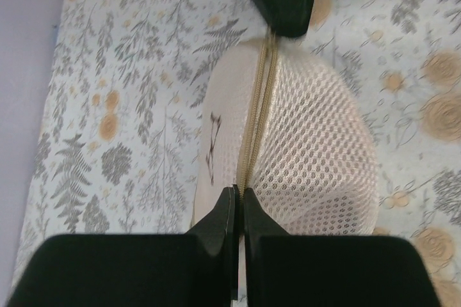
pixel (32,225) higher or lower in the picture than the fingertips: Lower.
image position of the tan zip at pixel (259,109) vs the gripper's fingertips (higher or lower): Higher.
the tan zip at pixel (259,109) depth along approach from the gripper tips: 30 millimetres.
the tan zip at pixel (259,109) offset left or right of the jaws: Right by 10 millimetres.
